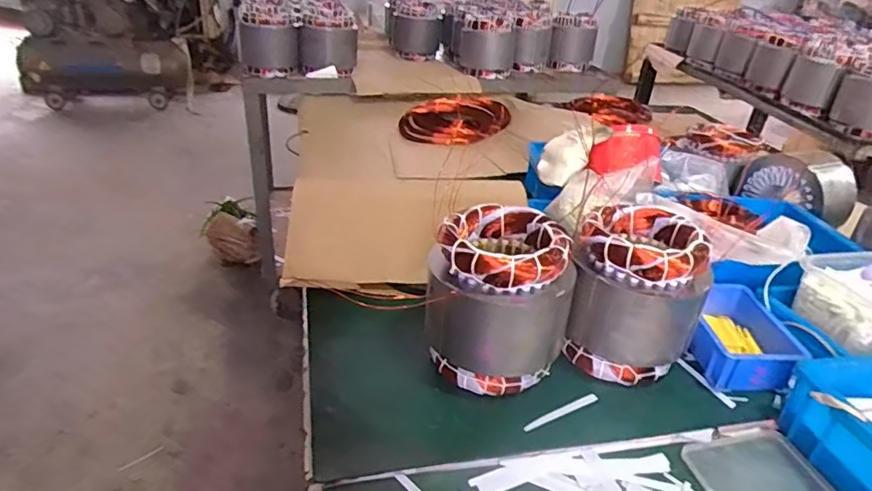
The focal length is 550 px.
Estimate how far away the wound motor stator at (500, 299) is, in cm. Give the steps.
Endpoints: (497, 203), (497, 395)
Physical size ≈ 20.8 cm
Apparent size = 395 - 203 = 192 px
Distance from the camera = focal length · physical size / apparent size = 550 · 20.8 / 192 = 59.6 cm
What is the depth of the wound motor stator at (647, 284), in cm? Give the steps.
Endpoints: (634, 203), (634, 385)
Physical size ≈ 20.4 cm
Apparent size = 385 - 203 = 182 px
Distance from the camera = focal length · physical size / apparent size = 550 · 20.4 / 182 = 61.6 cm
